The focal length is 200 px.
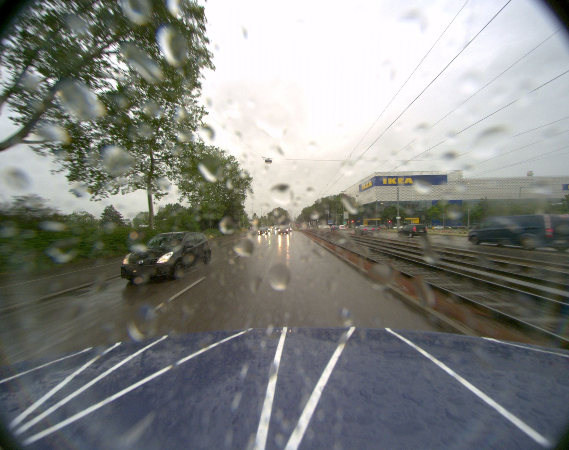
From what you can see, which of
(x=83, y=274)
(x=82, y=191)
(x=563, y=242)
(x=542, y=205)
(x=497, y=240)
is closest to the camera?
(x=83, y=274)

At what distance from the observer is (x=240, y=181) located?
3450 cm

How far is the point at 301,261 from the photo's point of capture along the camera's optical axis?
8.63 meters

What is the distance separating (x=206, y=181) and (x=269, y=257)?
25.7 metres

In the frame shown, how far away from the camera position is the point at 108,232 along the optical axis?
12.4m

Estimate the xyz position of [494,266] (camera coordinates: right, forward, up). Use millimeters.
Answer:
(8243, 7895, -1555)

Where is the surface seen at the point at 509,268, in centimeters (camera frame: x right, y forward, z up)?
(828, 738, -151)

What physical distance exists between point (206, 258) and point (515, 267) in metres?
11.7

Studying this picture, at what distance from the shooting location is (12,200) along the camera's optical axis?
8369 mm

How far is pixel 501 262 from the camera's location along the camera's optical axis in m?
8.57

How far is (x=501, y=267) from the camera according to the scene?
759 centimetres

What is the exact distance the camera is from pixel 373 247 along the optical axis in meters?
13.7

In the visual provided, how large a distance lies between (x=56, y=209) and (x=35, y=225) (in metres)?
2.15

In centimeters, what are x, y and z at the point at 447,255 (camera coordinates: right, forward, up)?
(834, 1032, -145)

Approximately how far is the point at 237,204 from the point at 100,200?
68.3ft

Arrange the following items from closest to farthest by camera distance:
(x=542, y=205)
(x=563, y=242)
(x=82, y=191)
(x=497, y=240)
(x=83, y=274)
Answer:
(x=83, y=274)
(x=563, y=242)
(x=82, y=191)
(x=497, y=240)
(x=542, y=205)

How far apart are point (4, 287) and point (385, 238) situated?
76.1 feet

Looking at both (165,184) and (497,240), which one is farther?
(165,184)

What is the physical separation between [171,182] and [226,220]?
1407 cm

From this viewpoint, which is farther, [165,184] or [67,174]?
[165,184]

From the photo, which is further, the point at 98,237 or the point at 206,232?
the point at 206,232

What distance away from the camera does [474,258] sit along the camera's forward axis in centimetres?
957

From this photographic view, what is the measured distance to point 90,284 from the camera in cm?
638
